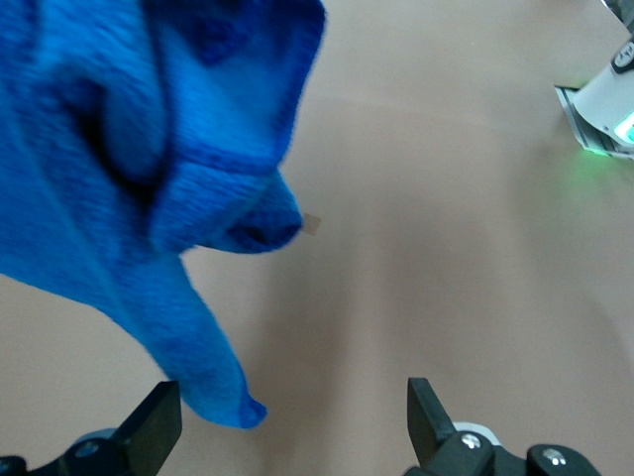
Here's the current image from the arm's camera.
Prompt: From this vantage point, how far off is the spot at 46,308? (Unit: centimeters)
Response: 40 cm

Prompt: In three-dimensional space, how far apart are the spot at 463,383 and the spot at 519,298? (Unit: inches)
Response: 6 in

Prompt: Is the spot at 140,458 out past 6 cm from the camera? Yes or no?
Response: yes

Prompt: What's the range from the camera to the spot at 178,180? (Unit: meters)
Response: 0.10 m

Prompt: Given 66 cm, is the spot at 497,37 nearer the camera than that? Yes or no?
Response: no

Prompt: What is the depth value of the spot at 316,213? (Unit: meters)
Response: 0.52 m

